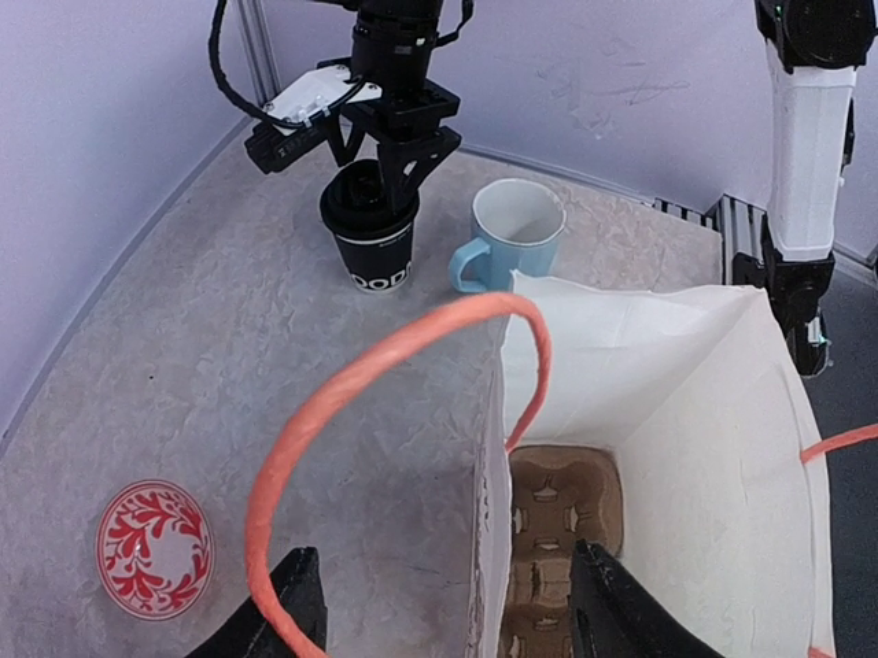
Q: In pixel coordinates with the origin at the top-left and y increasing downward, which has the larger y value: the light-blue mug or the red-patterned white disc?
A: The red-patterned white disc.
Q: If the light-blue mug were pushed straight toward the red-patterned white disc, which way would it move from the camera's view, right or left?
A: Left.
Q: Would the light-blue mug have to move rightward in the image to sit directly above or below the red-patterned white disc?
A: No.
